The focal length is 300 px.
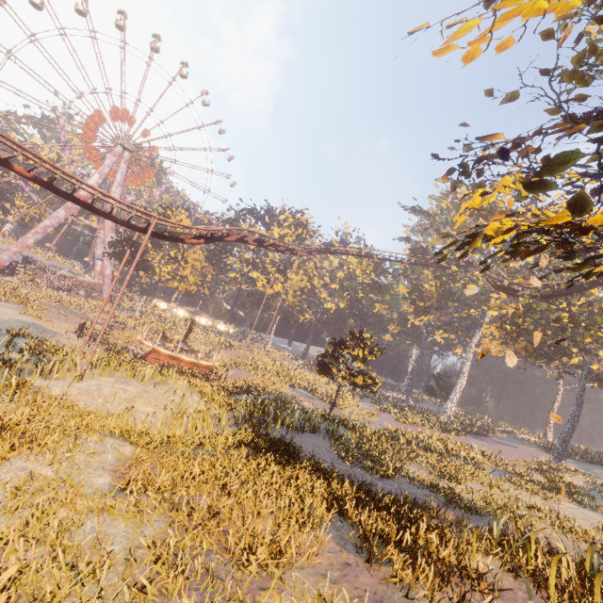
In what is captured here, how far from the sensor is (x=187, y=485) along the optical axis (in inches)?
271

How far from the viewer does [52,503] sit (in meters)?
5.48

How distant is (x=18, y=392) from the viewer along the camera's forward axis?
39.2 ft

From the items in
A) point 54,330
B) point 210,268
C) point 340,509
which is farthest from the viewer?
point 210,268

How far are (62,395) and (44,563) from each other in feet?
35.9

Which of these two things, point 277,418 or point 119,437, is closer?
point 119,437

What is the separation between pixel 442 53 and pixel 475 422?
4812 centimetres

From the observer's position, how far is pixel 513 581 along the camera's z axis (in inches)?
234

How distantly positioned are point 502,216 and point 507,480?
16.8m

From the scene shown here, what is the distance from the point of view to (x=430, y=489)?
1075cm

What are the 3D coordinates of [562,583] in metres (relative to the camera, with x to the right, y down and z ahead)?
(5.02, 5.44, 5.81)

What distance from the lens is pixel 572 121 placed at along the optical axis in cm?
533

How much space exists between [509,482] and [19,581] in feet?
58.2

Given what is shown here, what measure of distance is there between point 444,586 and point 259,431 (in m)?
8.57

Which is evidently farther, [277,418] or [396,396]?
[396,396]

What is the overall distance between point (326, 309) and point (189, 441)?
7052 centimetres

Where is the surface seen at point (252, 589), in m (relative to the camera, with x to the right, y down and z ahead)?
(-0.72, 4.18, 4.38)

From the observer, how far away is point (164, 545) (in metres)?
4.93

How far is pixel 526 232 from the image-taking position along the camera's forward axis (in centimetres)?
625

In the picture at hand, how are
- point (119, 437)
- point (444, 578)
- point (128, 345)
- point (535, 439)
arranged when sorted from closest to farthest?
1. point (444, 578)
2. point (119, 437)
3. point (128, 345)
4. point (535, 439)

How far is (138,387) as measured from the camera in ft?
53.6

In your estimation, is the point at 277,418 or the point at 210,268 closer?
the point at 277,418

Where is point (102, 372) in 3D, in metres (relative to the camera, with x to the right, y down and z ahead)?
(-11.32, 4.04, 17.12)
